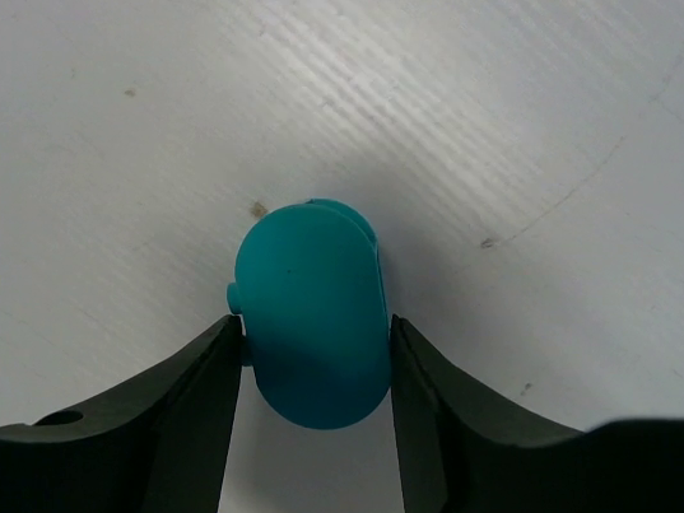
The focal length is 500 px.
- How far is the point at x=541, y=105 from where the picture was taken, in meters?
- 0.150 meters
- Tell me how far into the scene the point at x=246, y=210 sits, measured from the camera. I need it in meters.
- 0.161 meters
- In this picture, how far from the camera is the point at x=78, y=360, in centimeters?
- 17.5 centimeters
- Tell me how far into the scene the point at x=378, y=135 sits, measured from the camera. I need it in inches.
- 6.1 inches
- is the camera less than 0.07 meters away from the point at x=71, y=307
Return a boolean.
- false
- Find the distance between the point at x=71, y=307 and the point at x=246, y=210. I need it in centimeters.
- 7.2 centimeters
